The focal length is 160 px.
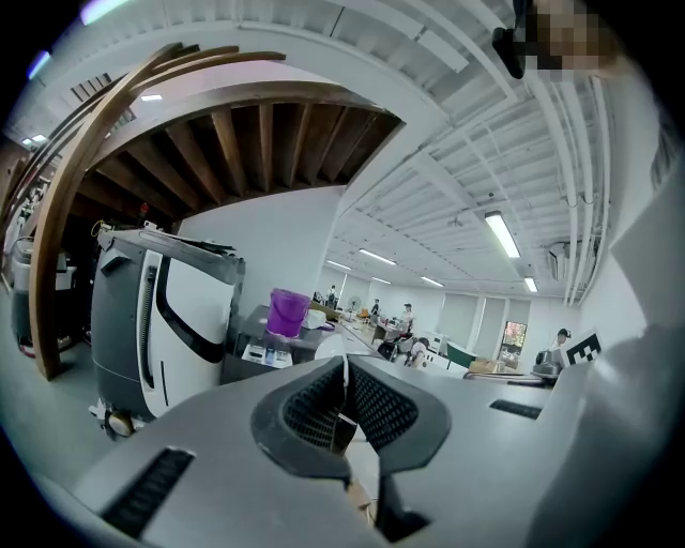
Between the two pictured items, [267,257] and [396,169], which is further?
[267,257]

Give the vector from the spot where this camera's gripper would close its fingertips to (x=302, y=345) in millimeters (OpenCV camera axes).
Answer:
(-152, 198, 449)

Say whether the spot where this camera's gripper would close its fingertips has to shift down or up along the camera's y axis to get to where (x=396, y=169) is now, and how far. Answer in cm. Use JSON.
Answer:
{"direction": "up", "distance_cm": 113.7}

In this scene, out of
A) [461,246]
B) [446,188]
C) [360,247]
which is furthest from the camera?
[360,247]

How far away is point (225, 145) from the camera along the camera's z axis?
2.611ft

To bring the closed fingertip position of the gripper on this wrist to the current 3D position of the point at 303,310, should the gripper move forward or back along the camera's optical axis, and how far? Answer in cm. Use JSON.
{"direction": "forward", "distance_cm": 50.8}

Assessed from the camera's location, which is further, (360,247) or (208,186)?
(360,247)

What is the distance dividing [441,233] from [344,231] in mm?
2287

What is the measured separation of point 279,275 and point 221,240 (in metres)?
0.79

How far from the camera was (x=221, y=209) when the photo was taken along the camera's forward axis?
4.968 ft

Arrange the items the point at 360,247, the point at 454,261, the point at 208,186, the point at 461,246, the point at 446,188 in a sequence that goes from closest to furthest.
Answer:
1. the point at 208,186
2. the point at 446,188
3. the point at 461,246
4. the point at 454,261
5. the point at 360,247

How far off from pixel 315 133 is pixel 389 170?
82.1cm

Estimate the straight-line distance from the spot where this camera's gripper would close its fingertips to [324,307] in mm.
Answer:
1528

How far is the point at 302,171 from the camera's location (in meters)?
1.64

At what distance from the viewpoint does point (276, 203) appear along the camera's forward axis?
1.76 meters

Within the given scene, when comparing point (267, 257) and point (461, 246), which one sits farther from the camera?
point (461, 246)

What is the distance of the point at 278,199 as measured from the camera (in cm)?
176.8

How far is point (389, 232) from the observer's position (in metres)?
3.32

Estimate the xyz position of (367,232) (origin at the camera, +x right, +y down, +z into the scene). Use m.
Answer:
(0.604, -1.032, 3.650)

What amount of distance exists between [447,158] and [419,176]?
0.41 meters

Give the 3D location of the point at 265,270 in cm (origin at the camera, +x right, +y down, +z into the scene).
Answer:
(-87.4, -7.9, 176.2)

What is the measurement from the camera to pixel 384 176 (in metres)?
1.56

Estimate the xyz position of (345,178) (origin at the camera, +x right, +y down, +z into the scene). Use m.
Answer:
(0.049, -1.372, 2.029)

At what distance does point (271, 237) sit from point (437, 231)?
277.1 cm

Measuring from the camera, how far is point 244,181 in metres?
1.40

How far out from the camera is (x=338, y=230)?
160.51 inches

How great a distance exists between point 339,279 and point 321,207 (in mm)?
4152
